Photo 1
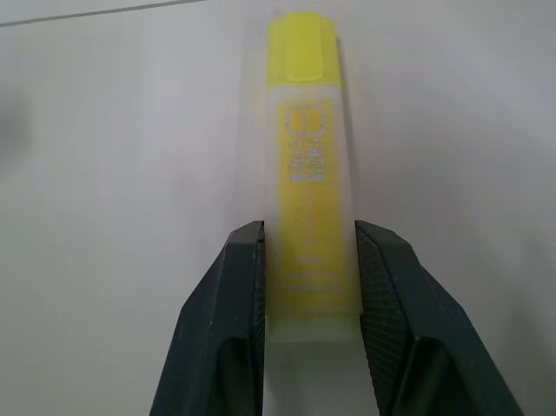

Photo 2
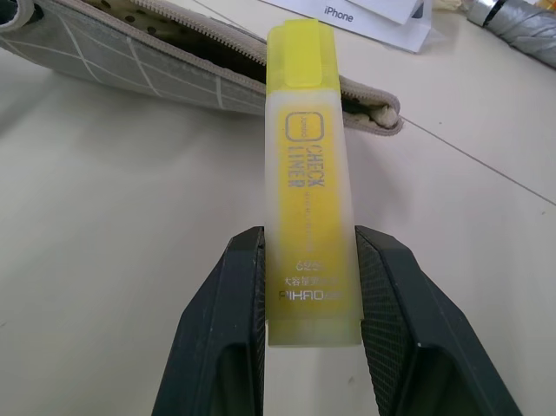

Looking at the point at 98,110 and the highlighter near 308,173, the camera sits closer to the highlighter near 308,173.
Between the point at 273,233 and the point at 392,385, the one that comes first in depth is the point at 392,385.
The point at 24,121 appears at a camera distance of 0.20 meters.
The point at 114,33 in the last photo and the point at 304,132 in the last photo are 0.10 meters apart.
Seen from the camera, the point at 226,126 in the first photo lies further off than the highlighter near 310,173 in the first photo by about 0.04 meters.
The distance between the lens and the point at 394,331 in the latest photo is 0.06 meters.
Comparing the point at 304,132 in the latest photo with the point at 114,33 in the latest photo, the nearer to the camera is the point at 304,132 in the latest photo.
